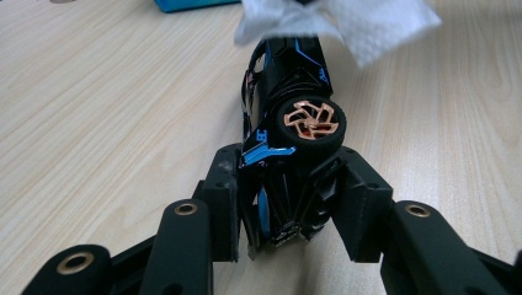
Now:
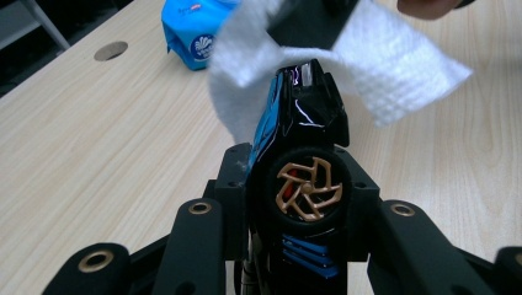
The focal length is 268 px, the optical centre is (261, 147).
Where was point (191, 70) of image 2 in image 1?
[163, 12]
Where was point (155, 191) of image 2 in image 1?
[111, 126]
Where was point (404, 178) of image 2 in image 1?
[407, 112]
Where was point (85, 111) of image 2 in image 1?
[32, 49]
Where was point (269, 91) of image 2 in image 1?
moved
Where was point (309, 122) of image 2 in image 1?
moved
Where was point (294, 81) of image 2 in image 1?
moved
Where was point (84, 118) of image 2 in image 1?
[29, 56]
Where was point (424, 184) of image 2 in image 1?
[430, 117]
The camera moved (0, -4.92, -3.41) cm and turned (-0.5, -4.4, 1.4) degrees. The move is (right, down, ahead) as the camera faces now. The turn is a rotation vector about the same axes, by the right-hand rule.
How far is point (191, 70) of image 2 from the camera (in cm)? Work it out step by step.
Same point in image 1: (163, 12)
Lens distortion: small
With the camera's turn undone = (163, 12) rotated by (0.5, 4.4, -1.4) degrees = (182, 15)
Shift in y = 15 - 70 = -55 px
Pixels from centre = 15 - 147 = -132 px
Depth = (focal length * move down - pixels from centre * move ahead) / shift = (268 * (-4.92) - (-132) * (-3.41)) / (-55) = (-1318.56 - 450.12) / (-55) = -1768.68 / (-55) = 32.2 cm
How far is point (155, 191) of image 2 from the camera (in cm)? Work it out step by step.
Same point in image 1: (111, 126)
Lens distortion: small
With the camera's turn undone = (111, 126) rotated by (0.5, 4.4, -1.4) degrees = (136, 128)
Shift in y = 128 - 191 = -63 px
Pixels from centre = 128 - 147 = -19 px
Depth = (focal length * move down - pixels from centre * move ahead) / shift = (268 * (-4.92) - (-19) * (-3.41)) / (-63) = (-1318.56 - 64.79) / (-63) = -1383.35 / (-63) = 22.0 cm
